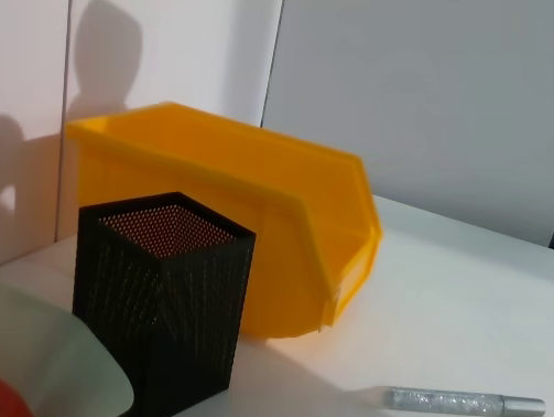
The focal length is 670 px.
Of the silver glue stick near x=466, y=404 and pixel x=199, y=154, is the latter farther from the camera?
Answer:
Yes.
